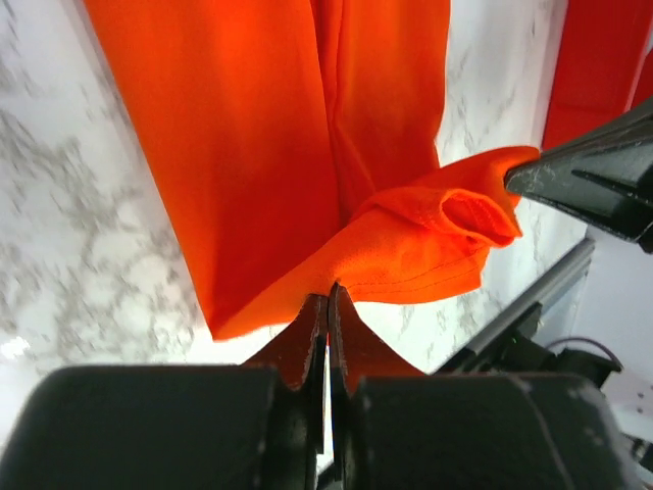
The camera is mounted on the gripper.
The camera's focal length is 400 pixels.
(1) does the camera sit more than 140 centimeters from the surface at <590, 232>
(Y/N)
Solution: N
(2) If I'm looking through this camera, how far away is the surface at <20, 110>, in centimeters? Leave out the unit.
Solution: 15.6
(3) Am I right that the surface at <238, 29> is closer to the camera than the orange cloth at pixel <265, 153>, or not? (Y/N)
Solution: Y
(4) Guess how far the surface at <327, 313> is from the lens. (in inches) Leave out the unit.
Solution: 4.6
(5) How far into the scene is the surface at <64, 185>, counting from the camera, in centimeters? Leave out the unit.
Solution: 17.4
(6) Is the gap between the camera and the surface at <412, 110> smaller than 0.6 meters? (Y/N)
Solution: Y
